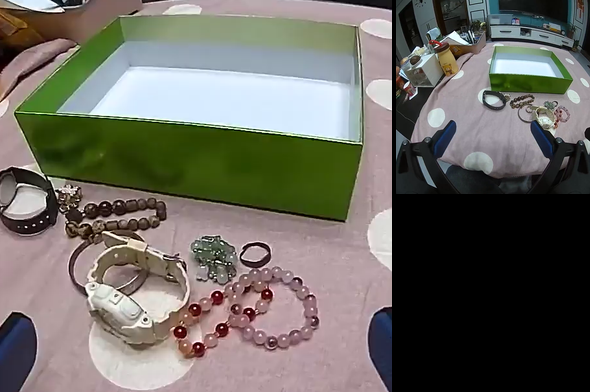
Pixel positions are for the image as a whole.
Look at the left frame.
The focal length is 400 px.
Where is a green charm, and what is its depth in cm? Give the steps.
Position in the image: (213, 259)
Edge pixels: (213, 235), (213, 282)
Size in pixels = 282 − 235 = 47 px
Actual size ≈ 3.3 cm
Depth = focal length × actual size ÷ size in pixels = 400 × 3.3 ÷ 47 = 28.1 cm
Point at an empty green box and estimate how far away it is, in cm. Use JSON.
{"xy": [191, 168], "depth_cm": 29.2}
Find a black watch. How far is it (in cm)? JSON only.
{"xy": [24, 198], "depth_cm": 34.1}
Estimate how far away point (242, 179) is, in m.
0.28
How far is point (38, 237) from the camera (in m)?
0.30
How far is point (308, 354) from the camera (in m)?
0.22
